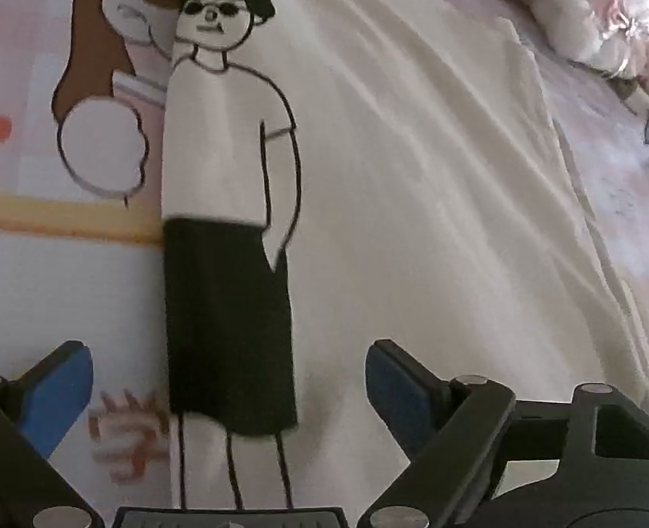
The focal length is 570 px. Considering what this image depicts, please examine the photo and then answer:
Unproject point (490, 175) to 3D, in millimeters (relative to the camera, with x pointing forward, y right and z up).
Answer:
(280, 84, 43)

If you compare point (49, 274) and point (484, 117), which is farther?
point (484, 117)

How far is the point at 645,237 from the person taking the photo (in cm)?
41.0

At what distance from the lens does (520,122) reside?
0.322 meters

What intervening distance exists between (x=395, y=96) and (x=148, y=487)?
0.197 m

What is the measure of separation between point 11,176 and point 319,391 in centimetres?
12.5

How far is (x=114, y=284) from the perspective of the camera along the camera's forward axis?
172 mm

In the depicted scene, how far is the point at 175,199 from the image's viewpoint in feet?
0.625

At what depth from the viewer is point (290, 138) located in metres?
0.220

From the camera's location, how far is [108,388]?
15.6 cm

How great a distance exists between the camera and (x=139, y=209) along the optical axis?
0.190 metres

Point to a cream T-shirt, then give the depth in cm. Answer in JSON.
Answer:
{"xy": [423, 145], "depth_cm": 25.8}

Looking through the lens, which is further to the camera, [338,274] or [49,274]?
[338,274]

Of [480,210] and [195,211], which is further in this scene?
[480,210]

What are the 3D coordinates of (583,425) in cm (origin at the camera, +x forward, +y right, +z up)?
(8.5, 4.3, -2.7)

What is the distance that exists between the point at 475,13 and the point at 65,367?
17.08 inches

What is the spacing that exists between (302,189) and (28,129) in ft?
0.337

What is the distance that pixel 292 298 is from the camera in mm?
196
